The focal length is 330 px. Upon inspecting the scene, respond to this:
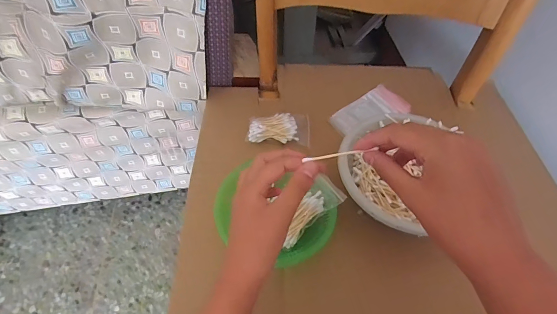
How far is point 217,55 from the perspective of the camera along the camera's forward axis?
0.609m

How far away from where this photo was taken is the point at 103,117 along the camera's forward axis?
2.278 ft

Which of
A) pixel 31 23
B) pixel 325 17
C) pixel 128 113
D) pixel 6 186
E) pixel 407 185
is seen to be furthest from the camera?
pixel 325 17

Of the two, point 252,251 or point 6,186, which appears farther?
point 6,186

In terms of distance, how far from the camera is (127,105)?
681 mm

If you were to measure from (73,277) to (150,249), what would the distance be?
199 mm

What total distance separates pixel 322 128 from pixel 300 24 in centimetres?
78.7

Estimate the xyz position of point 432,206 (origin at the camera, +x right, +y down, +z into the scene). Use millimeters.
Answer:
(109, 35, 238)

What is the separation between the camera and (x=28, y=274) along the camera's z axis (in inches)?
34.47

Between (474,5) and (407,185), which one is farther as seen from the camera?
(474,5)

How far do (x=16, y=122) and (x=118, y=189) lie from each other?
0.292 m

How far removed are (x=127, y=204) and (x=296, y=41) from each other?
2.721 feet

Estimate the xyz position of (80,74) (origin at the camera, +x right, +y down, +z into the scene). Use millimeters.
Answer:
(-353, -147, 594)

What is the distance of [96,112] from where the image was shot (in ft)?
2.245

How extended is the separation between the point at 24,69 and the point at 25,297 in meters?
0.603

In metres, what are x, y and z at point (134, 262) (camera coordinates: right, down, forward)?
(-0.387, 0.283, 0.899)

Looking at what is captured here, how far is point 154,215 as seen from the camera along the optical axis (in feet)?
3.236

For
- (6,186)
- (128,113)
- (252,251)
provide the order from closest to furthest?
(252,251), (128,113), (6,186)

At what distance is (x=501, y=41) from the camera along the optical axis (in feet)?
1.758

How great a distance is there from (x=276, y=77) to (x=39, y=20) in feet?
1.292

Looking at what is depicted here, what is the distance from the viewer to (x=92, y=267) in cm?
89.4

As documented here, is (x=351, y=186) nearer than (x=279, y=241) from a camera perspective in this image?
No

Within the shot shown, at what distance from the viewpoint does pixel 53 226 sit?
964 mm
